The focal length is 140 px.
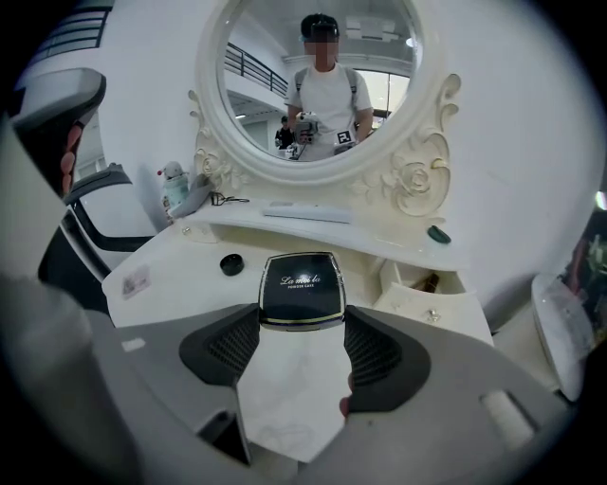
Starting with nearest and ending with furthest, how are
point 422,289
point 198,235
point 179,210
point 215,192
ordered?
1. point 422,289
2. point 179,210
3. point 198,235
4. point 215,192

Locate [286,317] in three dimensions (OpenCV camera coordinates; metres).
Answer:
(-0.010, 0.049, 0.081)

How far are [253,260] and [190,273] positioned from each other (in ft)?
0.504

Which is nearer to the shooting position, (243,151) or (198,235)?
(243,151)

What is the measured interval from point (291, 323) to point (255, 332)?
25 mm

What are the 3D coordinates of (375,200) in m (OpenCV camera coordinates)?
(0.158, -0.083, 0.288)

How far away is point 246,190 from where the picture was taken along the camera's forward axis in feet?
1.209

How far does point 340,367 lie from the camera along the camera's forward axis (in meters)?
0.150

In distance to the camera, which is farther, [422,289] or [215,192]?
[215,192]

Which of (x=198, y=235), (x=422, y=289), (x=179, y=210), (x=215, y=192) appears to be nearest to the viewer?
(x=422, y=289)

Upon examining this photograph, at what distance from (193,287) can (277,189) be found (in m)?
0.290

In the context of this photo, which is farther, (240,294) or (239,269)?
(239,269)

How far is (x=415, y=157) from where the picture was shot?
210 mm

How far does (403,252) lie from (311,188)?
0.739 ft

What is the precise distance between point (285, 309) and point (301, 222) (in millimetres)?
205

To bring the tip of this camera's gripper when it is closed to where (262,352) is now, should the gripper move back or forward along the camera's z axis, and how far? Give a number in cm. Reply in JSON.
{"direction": "forward", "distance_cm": 6.0}

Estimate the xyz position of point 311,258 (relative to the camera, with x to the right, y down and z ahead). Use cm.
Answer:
(0.6, 1.4, 10.2)

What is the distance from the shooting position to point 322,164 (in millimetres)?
268

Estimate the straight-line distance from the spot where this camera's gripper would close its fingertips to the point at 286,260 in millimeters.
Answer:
38

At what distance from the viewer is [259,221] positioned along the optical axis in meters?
0.278

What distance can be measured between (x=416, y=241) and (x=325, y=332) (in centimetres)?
22.9

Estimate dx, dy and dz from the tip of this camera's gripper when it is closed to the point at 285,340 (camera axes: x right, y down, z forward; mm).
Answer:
(-17, 96, 76)

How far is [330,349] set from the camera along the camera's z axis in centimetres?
17.2

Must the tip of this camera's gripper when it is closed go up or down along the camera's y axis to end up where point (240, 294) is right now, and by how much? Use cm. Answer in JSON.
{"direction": "down", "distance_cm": 5.1}

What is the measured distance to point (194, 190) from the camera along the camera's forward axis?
0.332m

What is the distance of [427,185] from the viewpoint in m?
0.218

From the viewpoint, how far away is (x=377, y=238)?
0.235m
